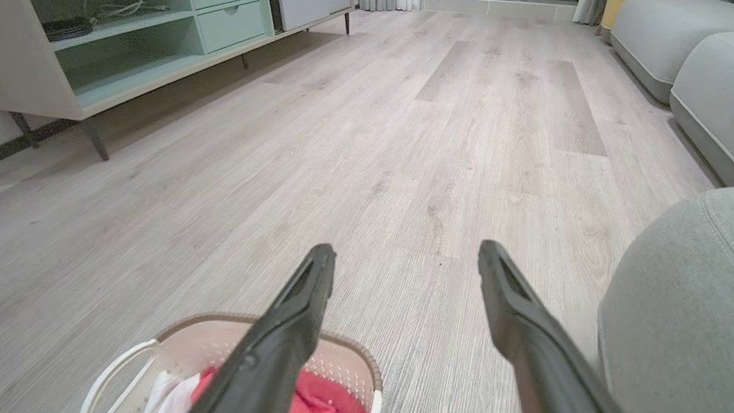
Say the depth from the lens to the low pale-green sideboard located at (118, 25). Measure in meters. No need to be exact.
1.2 m
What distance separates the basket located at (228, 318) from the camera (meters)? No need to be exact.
0.5 m
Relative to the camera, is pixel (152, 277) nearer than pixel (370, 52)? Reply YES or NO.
YES
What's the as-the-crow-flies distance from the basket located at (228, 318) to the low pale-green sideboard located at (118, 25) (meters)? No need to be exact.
1.1 m
